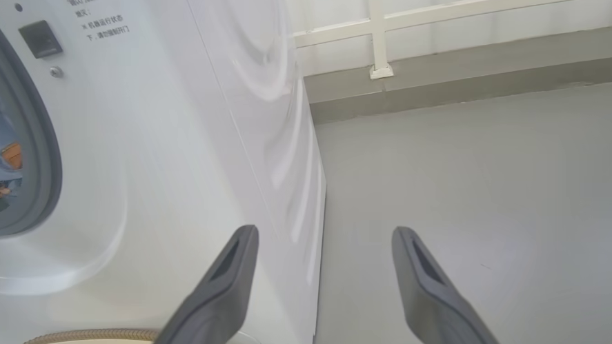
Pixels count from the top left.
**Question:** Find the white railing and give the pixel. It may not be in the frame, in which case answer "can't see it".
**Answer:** (495,2)

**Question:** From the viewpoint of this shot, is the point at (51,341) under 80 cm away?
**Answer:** yes

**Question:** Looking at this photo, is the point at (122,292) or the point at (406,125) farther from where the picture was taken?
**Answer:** point at (406,125)

